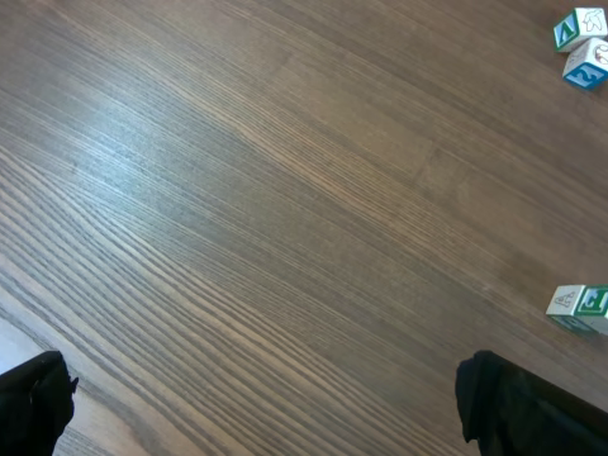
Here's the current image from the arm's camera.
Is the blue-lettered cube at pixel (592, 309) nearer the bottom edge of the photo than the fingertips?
No.

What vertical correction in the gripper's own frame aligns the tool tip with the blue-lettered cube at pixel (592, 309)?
Down 129 millimeters.

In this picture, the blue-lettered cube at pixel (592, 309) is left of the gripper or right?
Right.

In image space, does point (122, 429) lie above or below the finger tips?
Below.

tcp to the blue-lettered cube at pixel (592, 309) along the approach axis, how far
About 193 millimeters.

